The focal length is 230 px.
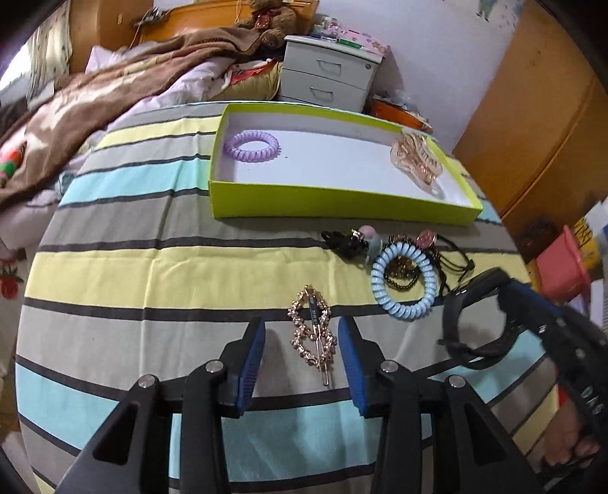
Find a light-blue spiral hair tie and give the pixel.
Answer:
(403, 281)

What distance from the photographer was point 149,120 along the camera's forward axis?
234mm

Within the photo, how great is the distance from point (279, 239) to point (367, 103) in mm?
1225

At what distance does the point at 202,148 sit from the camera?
0.207 metres

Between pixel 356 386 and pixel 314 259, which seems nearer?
pixel 356 386

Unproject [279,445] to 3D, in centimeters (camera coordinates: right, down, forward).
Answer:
(-1.1, 9.9, 9.7)

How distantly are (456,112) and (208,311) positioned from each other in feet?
5.194

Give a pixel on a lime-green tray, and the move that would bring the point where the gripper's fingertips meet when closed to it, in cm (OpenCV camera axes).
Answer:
[342, 201], offset (3.2, -7.9, 3.8)

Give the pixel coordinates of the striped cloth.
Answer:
[152, 266]

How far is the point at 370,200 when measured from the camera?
0.169 m

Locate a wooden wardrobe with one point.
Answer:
(540, 125)

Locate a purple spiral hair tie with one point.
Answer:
[251,146]

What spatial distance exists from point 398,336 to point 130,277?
0.186m

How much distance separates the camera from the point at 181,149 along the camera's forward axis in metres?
0.203

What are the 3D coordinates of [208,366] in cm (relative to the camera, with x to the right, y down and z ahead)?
(-3.4, 3.8, 7.5)

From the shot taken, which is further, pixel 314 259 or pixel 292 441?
pixel 314 259

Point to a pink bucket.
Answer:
(562,266)

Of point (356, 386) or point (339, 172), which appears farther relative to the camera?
point (339, 172)

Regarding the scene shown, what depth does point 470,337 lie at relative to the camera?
0.153 m

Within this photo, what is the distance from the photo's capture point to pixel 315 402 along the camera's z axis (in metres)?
0.114

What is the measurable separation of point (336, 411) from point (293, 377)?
0.106 feet

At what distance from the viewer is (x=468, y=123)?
0.946 m

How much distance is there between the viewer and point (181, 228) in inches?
6.06
